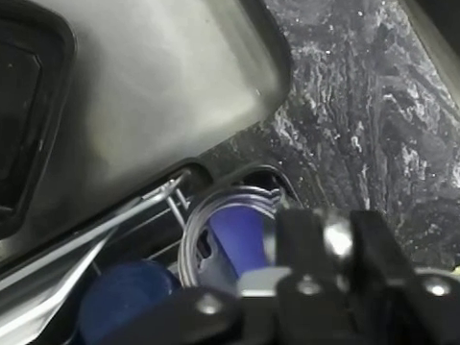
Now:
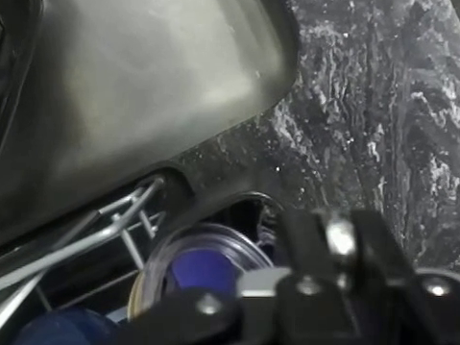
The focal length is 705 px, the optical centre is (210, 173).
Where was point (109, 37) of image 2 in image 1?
[131, 69]
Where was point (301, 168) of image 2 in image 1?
[298, 161]
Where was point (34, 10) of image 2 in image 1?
[68, 50]
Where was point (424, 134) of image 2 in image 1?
[396, 127]
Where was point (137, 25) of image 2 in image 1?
[154, 58]
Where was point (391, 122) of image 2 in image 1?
[368, 119]
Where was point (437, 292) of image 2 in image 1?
on the gripper
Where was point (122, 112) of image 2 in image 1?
[144, 132]
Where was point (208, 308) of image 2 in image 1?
on the gripper
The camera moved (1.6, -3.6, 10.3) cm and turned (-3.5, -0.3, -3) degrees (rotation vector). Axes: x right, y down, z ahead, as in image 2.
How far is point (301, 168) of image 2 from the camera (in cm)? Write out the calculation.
Same point in image 1: (298, 161)
Lens distortion: small
Without the rotation = (298, 161) rotated by (3.5, 0.3, 3) degrees = (304, 123)
Shift in y = 123 - 168 = -45 px
Pixels from centre = 123 - 173 = -50 px
Depth = (focal length * move down - pixels from centre * move ahead) / shift = (705 * (-3.6) - (-50) * 10.3) / (-45) = (-2538 - (-515)) / (-45) = -2023 / (-45) = 45.0 cm
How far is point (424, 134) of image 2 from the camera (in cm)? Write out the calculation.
Same point in image 1: (396, 127)
Lens distortion: small
Without the rotation = (396, 127) rotated by (3.5, 0.3, 3) degrees = (404, 93)
Shift in y = 93 - 134 = -41 px
Pixels from centre = 93 - 173 = -80 px
Depth = (focal length * move down - pixels from centre * move ahead) / shift = (705 * (-3.6) - (-80) * 10.3) / (-41) = (-2538 - (-824)) / (-41) = -1714 / (-41) = 41.8 cm
